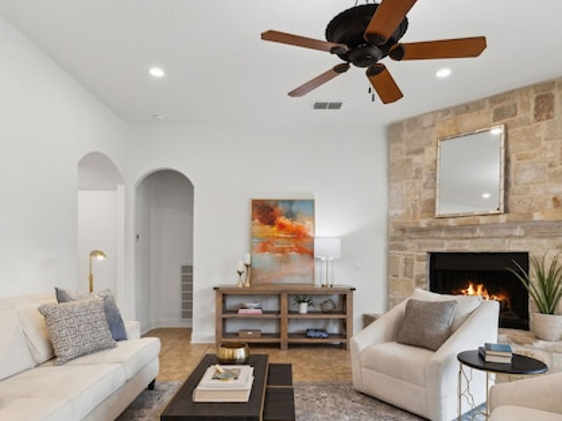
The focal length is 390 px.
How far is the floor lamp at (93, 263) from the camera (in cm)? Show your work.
Opposite edges: (95, 249), (94, 293)
Physical size ≈ 41.1 cm
Size in the image = √((95 - 94)² + (293 - 249)²) = 44 px
Distance from the camera = focal length · physical size / size in the image = 390 · 41.1 / 44 = 364.3 cm
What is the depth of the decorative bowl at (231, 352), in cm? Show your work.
Opposite edges: (216, 353), (249, 353)
Physical size ≈ 21.5 cm
Size in the image = 249 - 216 = 33 px
Distance from the camera = focal length · physical size / size in the image = 390 · 21.5 / 33 = 254.1 cm
